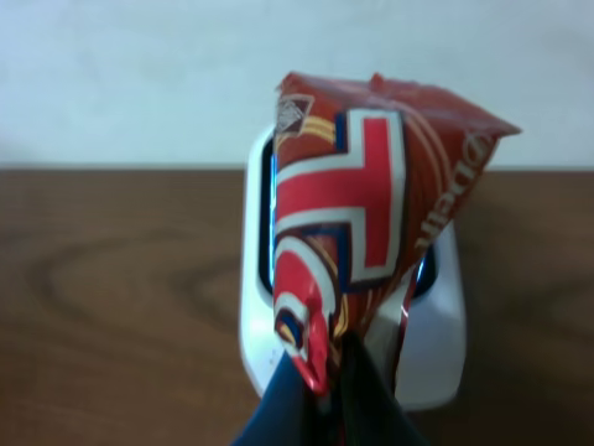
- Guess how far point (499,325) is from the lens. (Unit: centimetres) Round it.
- 20 cm.
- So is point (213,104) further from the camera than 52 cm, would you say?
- No.
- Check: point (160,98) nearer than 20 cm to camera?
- No.
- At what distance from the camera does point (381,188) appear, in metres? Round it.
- 0.08 m.
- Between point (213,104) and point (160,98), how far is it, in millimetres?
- 37 mm.
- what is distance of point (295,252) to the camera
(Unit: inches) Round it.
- 3 in.
